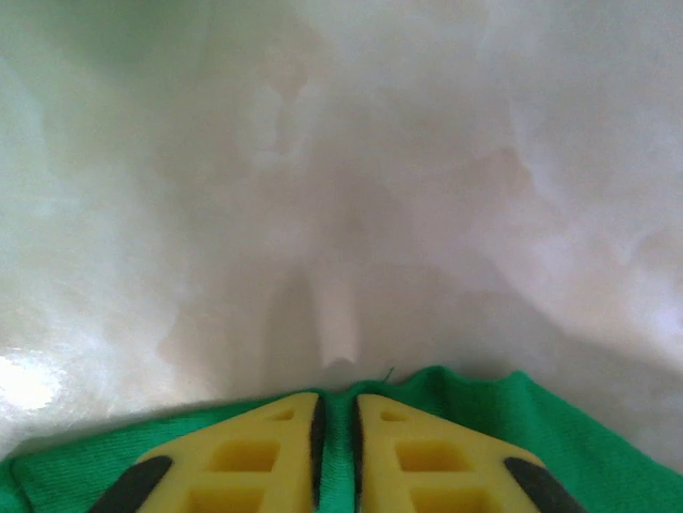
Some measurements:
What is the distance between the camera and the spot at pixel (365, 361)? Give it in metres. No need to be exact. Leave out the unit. 0.09
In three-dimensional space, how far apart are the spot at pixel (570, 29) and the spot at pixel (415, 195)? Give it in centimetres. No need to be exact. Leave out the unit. 4
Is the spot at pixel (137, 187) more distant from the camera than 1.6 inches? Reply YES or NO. YES
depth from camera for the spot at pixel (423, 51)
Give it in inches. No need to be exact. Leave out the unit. 3
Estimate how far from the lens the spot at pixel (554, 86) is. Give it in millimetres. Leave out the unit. 83
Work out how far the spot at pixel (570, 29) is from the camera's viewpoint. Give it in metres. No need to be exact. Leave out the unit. 0.08
